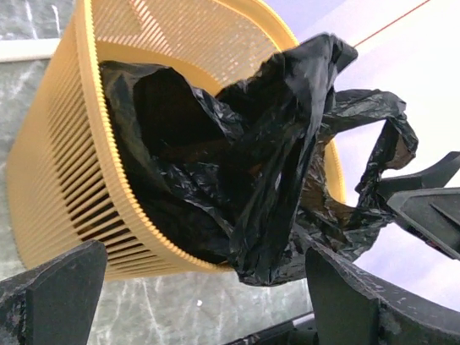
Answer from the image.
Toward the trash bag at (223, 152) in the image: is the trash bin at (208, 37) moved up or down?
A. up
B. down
B. down

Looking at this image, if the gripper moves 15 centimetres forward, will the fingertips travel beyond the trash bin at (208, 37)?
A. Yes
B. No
B. No

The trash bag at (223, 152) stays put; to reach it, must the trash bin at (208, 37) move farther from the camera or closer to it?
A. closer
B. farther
A. closer

